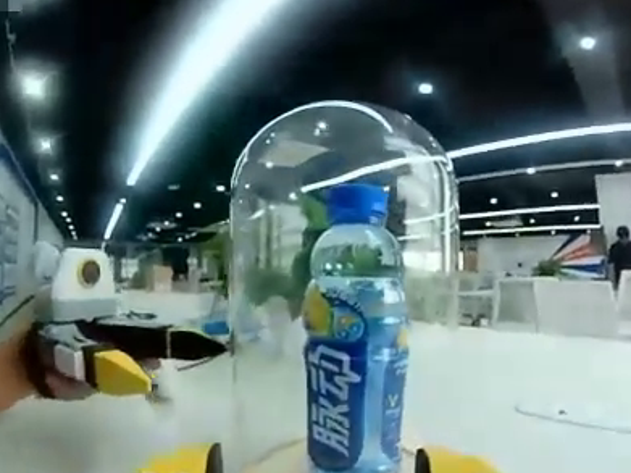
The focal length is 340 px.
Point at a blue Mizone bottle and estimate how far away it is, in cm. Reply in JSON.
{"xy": [357, 355], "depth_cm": 19.4}
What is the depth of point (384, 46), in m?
2.25
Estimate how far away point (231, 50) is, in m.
2.29
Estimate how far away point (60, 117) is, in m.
2.66
